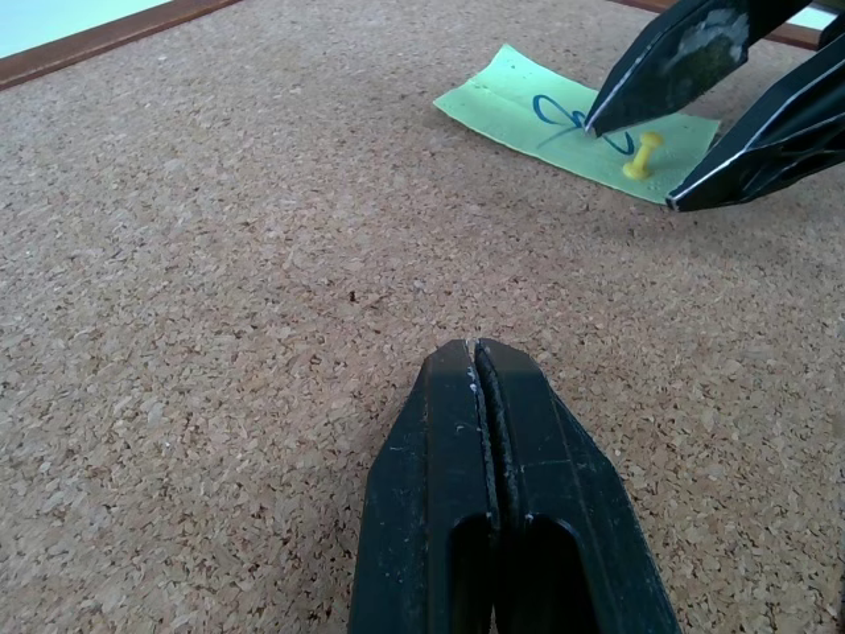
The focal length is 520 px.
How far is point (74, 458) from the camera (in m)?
0.094
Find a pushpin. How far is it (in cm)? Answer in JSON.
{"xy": [642, 153], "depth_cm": 15.6}
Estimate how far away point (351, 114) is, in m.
0.173
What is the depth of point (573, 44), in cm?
21.7
